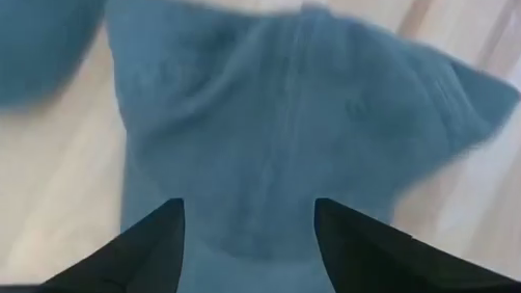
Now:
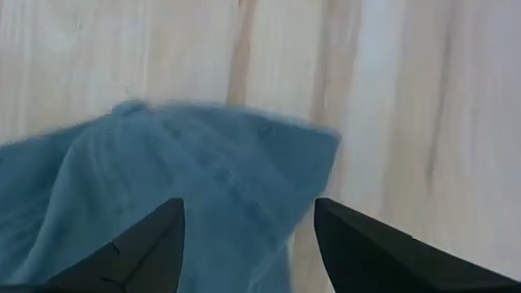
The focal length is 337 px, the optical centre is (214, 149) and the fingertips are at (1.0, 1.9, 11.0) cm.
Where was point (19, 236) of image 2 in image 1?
[192, 76]
